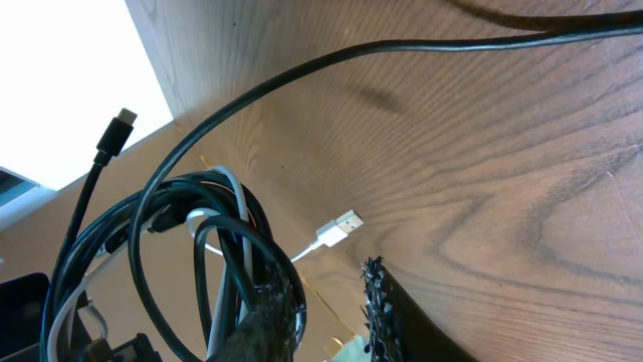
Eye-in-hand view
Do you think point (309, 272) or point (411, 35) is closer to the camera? Point (411, 35)
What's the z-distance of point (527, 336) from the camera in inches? About 9.8 inches
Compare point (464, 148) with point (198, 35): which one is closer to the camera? Point (464, 148)
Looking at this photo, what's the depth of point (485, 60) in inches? About 5.5 inches
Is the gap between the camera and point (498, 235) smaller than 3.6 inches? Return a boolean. False
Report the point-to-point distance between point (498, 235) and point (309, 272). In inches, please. About 25.2 inches
